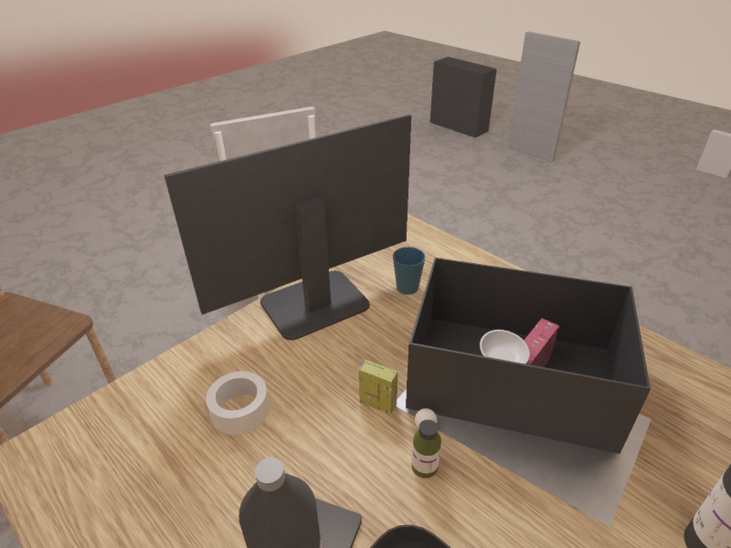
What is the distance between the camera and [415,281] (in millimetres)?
1250

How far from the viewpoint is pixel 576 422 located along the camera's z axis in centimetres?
91.1

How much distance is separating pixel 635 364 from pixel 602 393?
101 millimetres

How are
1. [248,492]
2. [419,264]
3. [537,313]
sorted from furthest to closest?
[419,264] > [537,313] > [248,492]

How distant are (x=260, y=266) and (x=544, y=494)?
67.3cm

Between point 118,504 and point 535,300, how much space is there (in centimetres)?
84.5

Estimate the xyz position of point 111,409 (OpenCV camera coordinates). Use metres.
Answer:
(-0.484, 0.258, 1.017)

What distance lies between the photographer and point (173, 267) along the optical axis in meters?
2.745

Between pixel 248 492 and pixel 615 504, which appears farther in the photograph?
pixel 615 504

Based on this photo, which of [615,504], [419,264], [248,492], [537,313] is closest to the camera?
[248,492]

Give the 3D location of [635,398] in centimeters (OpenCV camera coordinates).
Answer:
(42.6, 19.7, 84.4)

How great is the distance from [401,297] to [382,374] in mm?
342

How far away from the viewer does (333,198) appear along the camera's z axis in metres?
1.113

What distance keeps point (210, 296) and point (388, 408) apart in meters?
0.420

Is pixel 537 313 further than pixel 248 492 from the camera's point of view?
Yes

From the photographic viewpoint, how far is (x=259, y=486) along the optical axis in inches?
22.29

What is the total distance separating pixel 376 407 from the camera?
1.007 metres

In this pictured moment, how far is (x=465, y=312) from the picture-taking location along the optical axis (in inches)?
45.91

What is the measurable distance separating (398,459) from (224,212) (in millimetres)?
546

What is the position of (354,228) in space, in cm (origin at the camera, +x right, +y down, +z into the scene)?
(-2.3, -10.0, 118.8)

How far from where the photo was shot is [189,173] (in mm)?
922

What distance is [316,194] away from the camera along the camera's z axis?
3.561 ft
